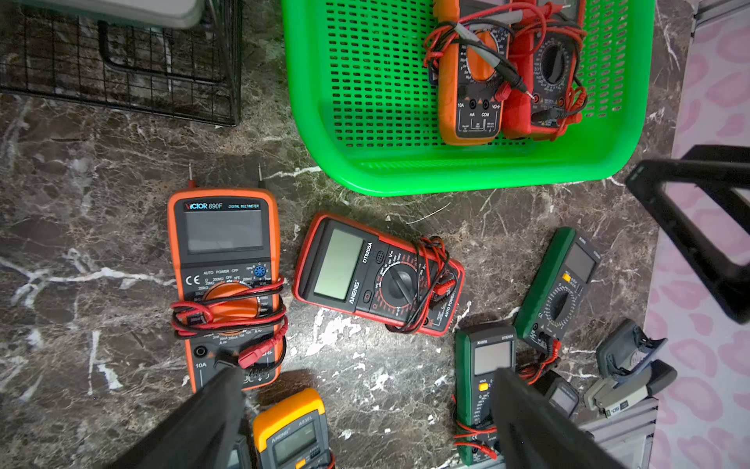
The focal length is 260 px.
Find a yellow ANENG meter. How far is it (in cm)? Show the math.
Position in the image: (292, 426)
Endpoints: (254, 438), (327, 427)
Size in the image = sqrt((327 - 254)^2 + (438 - 427)^2) = 74 px
Physical size: about 7.2 cm
Depth = focal length * physical size / size in the image = 260 * 7.2 / 74 = 25.3 cm
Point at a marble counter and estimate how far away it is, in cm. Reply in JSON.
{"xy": [81, 162], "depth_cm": 20.9}
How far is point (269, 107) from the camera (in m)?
0.249
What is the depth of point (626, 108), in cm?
27.9
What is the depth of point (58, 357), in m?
0.218
